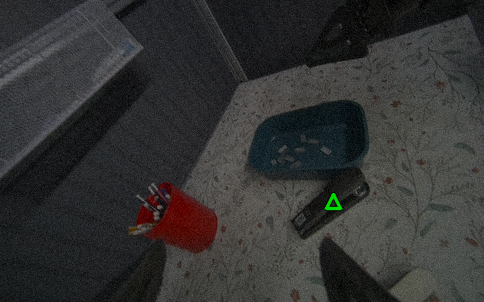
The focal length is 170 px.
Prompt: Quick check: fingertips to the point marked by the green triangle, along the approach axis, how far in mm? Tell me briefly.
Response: About 156 millimeters along the axis.

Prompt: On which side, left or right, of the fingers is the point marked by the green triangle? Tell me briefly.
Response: Right, as far as I can tell.

